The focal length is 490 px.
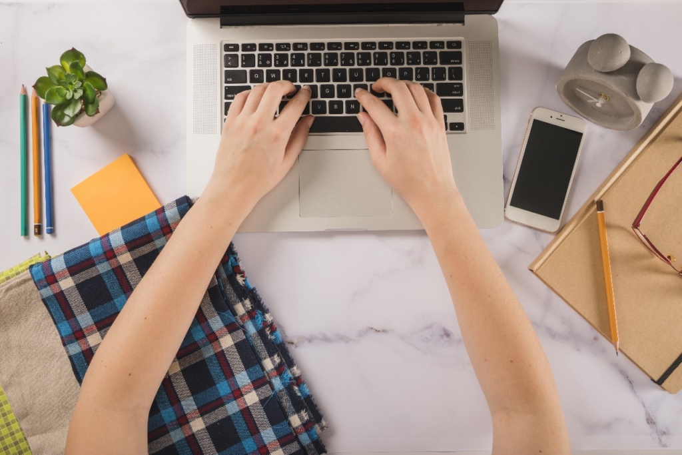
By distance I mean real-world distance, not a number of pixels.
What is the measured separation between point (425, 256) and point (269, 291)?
0.86ft

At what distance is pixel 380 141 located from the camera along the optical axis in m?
0.75

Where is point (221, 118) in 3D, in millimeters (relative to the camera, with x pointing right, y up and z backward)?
(-190, 173, -773)

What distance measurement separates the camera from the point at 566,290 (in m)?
0.77

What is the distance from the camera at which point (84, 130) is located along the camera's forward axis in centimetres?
81

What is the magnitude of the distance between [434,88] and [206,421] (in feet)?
2.05

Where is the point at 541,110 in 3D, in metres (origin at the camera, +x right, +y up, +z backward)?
(0.33, 0.19, -0.80)

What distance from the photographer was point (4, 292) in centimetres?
73

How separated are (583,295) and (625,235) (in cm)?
12

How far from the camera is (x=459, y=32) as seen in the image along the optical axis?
78 cm

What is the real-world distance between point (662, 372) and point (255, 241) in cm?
68

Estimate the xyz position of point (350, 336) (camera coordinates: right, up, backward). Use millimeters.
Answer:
(16, -177, -790)

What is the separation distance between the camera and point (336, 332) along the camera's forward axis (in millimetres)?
790

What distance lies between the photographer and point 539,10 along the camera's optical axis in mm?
812

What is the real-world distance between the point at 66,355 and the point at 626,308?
87cm

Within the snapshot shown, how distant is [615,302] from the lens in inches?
30.2

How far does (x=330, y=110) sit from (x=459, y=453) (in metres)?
0.59

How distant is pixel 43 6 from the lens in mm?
807
